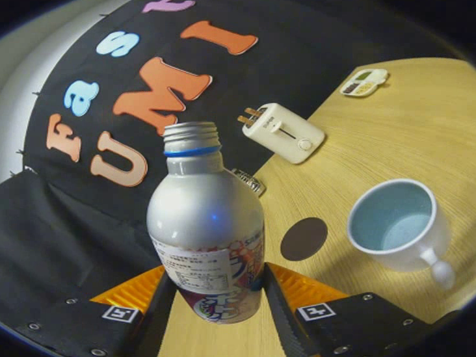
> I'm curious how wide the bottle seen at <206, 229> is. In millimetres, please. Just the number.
61
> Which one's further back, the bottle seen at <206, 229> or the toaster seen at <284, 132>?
toaster
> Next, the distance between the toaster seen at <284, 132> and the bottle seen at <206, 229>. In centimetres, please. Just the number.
40.0
